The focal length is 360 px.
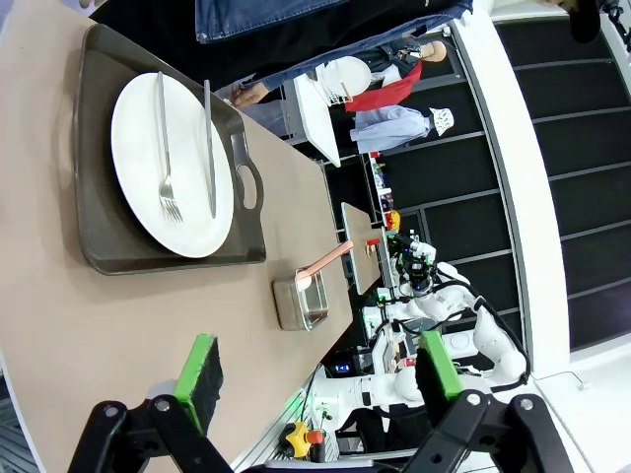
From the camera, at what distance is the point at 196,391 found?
0.113 meters

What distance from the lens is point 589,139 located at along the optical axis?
3.502 meters

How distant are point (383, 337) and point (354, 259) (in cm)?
66.2

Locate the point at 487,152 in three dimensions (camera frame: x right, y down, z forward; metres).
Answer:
(2.353, -1.224, 4.379)

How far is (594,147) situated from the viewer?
11.423 feet

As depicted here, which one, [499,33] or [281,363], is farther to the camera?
[499,33]

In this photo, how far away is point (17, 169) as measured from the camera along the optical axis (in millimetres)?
226

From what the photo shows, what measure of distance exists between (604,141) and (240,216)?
195.30 inches

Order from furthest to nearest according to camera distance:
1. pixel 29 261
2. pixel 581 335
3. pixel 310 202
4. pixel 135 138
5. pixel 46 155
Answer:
pixel 581 335 → pixel 310 202 → pixel 135 138 → pixel 46 155 → pixel 29 261

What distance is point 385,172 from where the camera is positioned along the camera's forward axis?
194.75 inches

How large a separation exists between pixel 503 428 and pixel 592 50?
5.764 metres

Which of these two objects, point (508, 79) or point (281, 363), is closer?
point (281, 363)

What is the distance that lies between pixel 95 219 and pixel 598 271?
4.968 metres

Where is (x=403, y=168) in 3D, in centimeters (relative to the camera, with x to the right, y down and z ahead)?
(125.4, -104.1, 484.8)

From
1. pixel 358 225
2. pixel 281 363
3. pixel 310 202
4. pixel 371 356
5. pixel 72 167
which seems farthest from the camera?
pixel 358 225

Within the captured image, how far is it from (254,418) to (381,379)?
0.687 m

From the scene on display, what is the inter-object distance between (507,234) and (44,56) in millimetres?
4986

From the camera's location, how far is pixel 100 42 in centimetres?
31.7

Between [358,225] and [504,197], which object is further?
[504,197]

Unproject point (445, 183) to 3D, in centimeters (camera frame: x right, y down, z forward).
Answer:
(178.9, -80.1, 464.0)

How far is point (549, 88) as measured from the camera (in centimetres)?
367.0

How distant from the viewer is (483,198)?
4.450 metres

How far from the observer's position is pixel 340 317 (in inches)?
44.89
